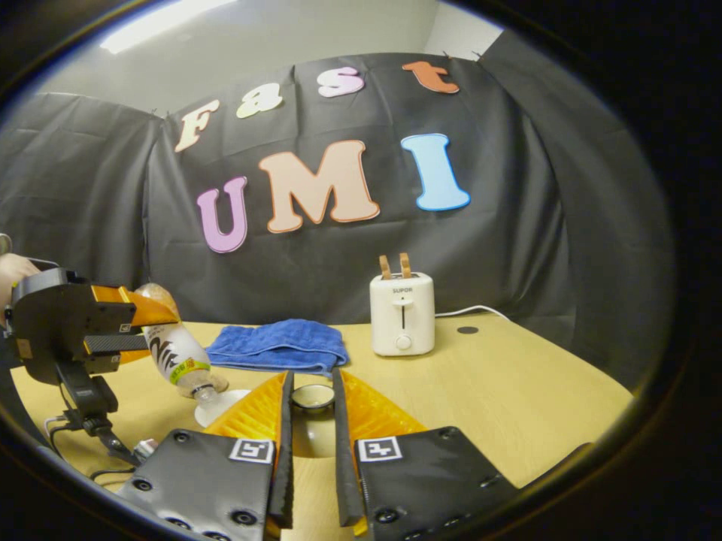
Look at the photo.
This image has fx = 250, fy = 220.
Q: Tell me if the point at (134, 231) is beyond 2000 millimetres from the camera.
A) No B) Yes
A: A) No
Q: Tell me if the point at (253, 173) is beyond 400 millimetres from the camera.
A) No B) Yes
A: B) Yes
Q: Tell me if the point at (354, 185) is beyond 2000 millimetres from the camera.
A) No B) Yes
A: A) No
